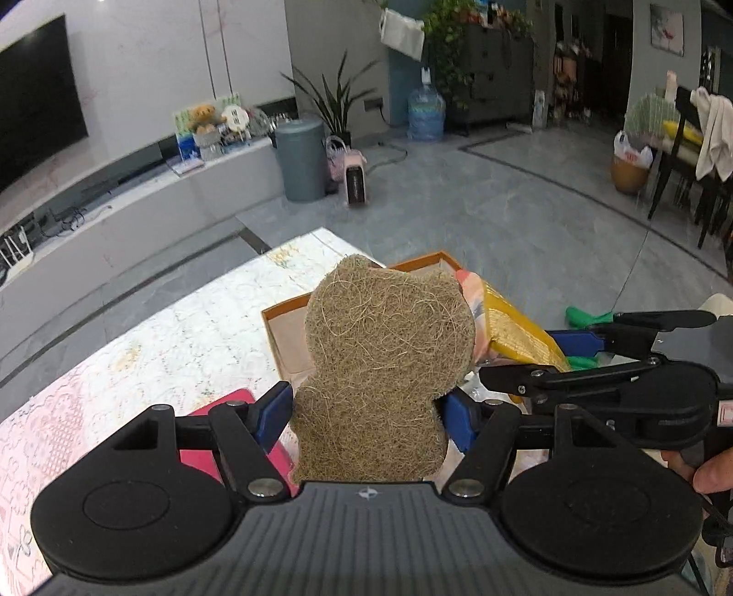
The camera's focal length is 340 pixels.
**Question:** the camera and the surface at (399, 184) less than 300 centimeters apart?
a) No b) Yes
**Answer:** b

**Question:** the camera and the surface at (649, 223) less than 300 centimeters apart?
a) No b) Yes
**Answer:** b

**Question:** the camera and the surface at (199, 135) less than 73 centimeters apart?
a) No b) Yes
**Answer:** a

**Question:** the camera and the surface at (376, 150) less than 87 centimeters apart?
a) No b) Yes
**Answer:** a

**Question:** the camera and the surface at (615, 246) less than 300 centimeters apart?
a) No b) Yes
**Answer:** b

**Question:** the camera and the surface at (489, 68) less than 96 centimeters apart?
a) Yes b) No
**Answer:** b

